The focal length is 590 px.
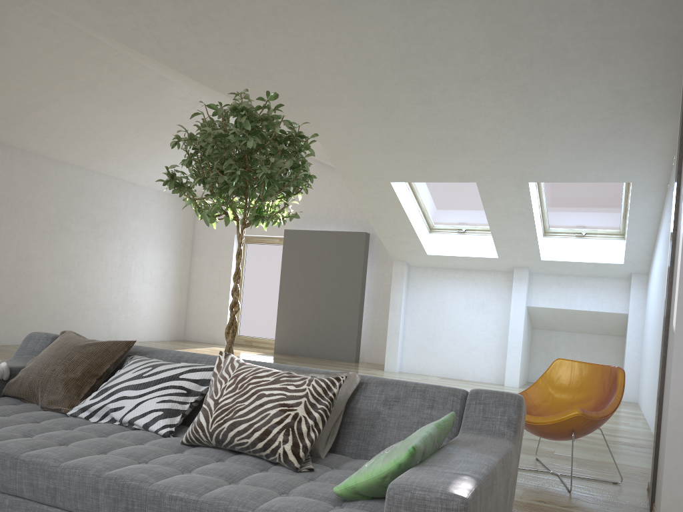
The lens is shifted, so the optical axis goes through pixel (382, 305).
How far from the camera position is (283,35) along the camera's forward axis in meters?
5.28

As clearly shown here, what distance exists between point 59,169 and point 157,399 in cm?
807

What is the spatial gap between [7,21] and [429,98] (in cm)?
437

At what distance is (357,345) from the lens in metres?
10.2

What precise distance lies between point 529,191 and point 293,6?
10.5 feet

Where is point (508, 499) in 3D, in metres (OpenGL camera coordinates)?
(0.41, -0.64, -1.95)

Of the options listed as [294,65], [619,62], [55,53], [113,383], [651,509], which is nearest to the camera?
[113,383]

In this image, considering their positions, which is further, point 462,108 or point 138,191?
point 138,191

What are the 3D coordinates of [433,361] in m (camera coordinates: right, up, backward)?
(0.78, -0.87, -9.05)

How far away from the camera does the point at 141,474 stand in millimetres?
1750

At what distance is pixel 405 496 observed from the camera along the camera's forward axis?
4.64 feet

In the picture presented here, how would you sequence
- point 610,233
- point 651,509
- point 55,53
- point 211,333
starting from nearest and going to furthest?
point 651,509 < point 55,53 < point 610,233 < point 211,333

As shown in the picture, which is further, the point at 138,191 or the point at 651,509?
the point at 138,191

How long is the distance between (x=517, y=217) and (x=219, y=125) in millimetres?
4853

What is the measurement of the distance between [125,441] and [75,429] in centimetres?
29

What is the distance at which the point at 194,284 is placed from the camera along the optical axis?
38.6ft

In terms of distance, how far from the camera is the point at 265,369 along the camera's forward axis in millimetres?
2172

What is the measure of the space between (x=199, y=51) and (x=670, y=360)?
16.5 feet

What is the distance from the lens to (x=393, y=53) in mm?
5197

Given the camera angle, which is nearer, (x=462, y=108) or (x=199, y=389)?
(x=199, y=389)

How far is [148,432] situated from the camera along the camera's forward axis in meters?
2.26

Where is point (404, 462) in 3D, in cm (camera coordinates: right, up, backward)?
(6, -42, -158)

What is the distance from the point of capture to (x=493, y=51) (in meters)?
4.94
